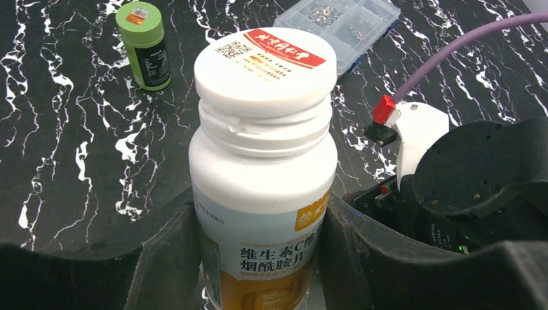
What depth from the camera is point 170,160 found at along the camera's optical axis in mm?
380

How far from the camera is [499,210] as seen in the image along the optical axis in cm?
14.3

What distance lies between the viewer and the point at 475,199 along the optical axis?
143mm

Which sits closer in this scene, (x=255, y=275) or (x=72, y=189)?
(x=255, y=275)

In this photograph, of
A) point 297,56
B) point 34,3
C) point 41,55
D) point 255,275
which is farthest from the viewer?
point 34,3

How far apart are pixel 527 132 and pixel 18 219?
0.439 m

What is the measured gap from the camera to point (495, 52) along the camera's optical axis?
1.968 ft

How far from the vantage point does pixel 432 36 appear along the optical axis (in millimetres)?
586

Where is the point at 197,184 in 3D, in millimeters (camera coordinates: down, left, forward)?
(9, 23, 92)

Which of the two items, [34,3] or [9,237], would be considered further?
[34,3]

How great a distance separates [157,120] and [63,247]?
0.183m

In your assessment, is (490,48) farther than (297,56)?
Yes

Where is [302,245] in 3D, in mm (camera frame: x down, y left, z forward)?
(31, -10, 103)

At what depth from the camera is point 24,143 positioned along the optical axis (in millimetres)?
354

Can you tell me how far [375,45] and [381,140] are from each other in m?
0.350

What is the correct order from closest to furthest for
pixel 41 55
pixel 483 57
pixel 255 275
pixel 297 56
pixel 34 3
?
1. pixel 297 56
2. pixel 255 275
3. pixel 41 55
4. pixel 34 3
5. pixel 483 57

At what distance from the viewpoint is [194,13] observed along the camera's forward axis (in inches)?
19.65

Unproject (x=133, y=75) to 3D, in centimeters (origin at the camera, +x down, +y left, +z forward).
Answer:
(-10.8, 19.1, 40.5)

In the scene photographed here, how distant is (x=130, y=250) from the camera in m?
0.069

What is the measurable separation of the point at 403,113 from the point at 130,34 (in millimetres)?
294

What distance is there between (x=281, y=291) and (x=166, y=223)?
0.052 meters

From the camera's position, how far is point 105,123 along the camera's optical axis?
385 mm

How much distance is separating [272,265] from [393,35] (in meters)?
0.577
